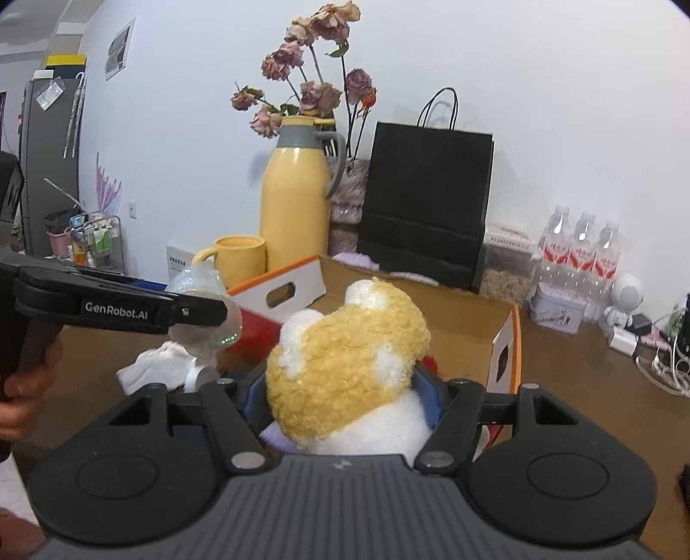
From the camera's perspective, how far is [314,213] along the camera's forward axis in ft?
1.925

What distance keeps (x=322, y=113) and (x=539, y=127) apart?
465 mm

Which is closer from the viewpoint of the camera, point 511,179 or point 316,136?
point 316,136

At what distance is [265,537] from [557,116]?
776 mm

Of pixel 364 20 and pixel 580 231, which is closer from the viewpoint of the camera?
pixel 580 231

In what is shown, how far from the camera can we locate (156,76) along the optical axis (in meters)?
1.061

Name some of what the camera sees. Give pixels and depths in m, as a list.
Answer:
- yellow-and-white plush toy (345, 358): 0.107 m

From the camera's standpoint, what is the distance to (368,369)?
105 mm

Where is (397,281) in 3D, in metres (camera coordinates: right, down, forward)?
(0.082, -0.009, 0.488)

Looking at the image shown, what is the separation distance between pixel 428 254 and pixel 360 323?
0.545 metres

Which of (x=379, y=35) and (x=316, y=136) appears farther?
(x=379, y=35)

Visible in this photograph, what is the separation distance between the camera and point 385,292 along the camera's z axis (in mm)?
142

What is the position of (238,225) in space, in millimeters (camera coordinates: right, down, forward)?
(-355, -212, 1028)

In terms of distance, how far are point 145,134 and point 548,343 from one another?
1.707 meters

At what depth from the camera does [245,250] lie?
53.1cm

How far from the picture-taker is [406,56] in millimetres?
617

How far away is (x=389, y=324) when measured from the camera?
0.401 feet

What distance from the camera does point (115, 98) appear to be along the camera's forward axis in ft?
4.224
